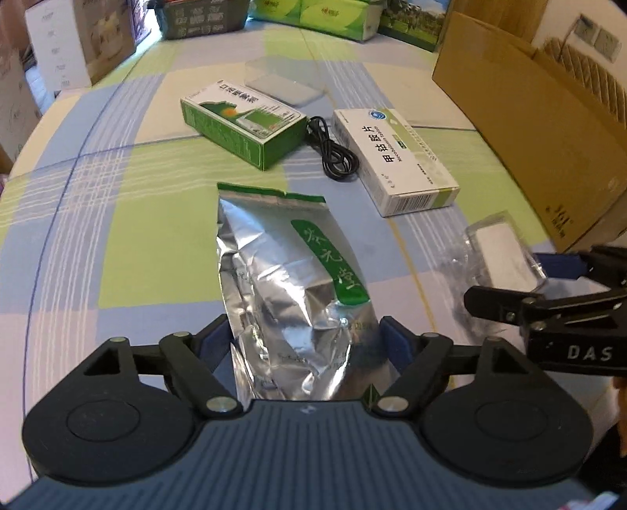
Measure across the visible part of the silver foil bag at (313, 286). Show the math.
True span ≈ 6.7 cm
Edges: (224, 300), (363, 279)
Span in the image = √((363 − 224)² + (300 − 279)²) = 141 px
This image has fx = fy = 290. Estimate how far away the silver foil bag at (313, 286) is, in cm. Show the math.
Depth = focal length × true span ÷ span in the image = 290 × 6.7 ÷ 141 = 13.8 cm
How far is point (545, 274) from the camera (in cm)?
16.1
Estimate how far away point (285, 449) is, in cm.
4.7
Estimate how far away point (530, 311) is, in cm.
10.5
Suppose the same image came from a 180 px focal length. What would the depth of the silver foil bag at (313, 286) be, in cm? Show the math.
Depth = focal length × true span ÷ span in the image = 180 × 6.7 ÷ 141 = 8.6 cm
